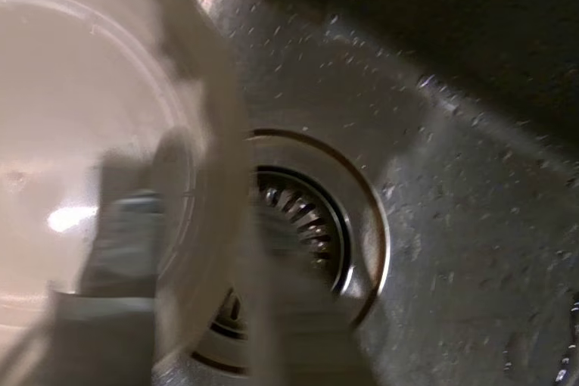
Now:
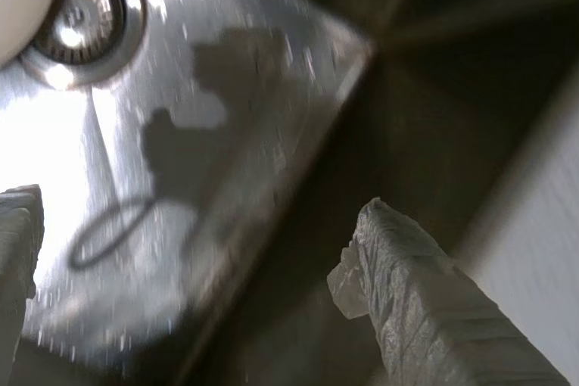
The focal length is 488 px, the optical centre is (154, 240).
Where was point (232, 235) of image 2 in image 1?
out of view
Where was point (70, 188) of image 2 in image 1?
out of view
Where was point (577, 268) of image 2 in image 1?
out of view
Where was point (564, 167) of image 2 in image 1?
out of view
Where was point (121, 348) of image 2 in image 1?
out of view
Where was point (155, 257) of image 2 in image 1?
out of view
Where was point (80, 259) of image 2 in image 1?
out of view
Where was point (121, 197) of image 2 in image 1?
out of view
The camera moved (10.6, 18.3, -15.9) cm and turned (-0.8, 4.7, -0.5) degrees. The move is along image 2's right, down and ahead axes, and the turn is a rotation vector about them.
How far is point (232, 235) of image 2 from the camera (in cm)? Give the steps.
In image 1: out of view, so can't triangulate
Depth by eye ≈ 43.1 cm
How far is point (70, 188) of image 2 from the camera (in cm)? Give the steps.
In image 1: out of view, so can't triangulate
Depth by eye ≈ 40.9 cm
